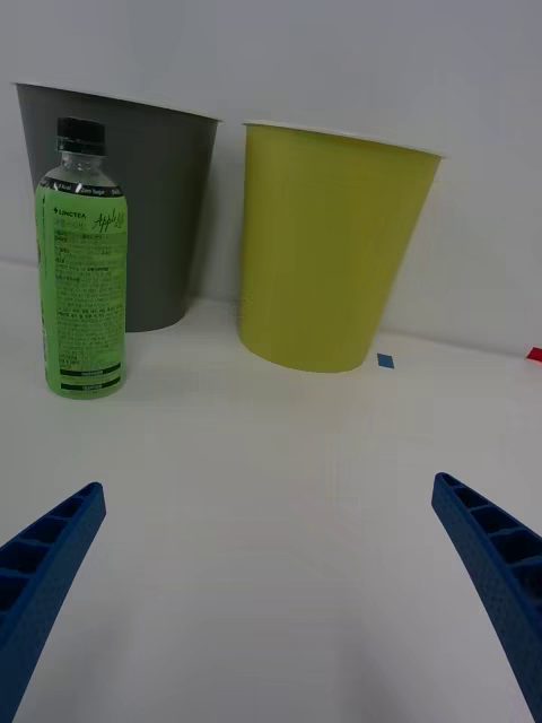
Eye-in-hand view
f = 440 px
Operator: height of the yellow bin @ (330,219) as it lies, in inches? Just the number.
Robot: 8.8
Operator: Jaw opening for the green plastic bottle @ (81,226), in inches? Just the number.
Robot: 2.3
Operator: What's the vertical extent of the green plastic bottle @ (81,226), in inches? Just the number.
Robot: 7.9
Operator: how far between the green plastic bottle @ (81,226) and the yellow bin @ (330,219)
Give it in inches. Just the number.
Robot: 8.3
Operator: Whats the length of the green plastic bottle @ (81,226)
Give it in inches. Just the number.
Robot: 8.0
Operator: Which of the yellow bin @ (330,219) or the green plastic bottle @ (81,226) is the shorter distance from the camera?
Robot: green plastic bottle
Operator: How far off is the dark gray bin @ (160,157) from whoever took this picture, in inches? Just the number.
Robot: 16.0
